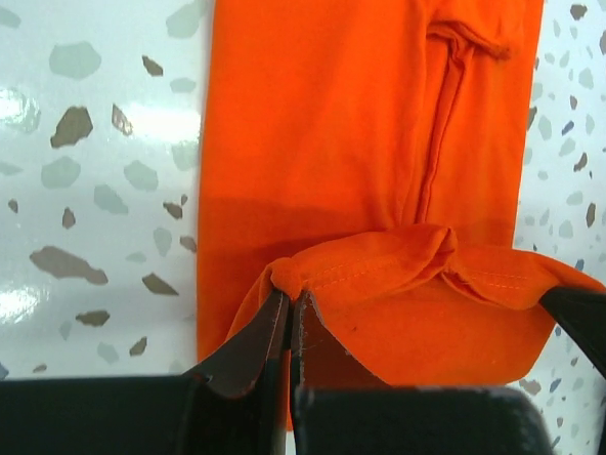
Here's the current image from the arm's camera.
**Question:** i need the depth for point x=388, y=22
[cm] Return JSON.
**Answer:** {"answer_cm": 21.7}

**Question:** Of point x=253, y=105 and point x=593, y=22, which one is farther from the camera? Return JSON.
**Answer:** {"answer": "point x=593, y=22"}

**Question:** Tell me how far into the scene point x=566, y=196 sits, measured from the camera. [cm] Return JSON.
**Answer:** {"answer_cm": 31.1}

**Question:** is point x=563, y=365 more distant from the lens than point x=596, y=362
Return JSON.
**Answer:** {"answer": true}

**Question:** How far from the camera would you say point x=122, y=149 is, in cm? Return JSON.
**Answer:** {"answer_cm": 18.0}

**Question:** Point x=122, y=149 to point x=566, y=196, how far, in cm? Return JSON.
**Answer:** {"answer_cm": 32.0}

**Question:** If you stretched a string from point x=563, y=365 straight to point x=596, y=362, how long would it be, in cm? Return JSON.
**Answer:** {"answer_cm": 16.9}

